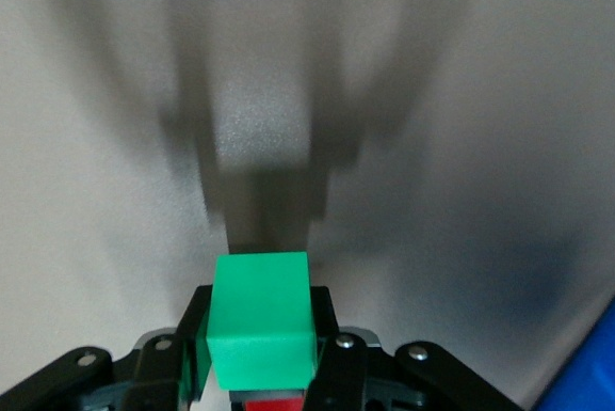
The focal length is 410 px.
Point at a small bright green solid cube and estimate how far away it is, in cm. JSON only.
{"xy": [260, 326], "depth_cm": 13.4}
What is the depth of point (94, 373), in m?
0.104
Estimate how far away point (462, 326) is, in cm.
23.5
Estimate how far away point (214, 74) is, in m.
0.146
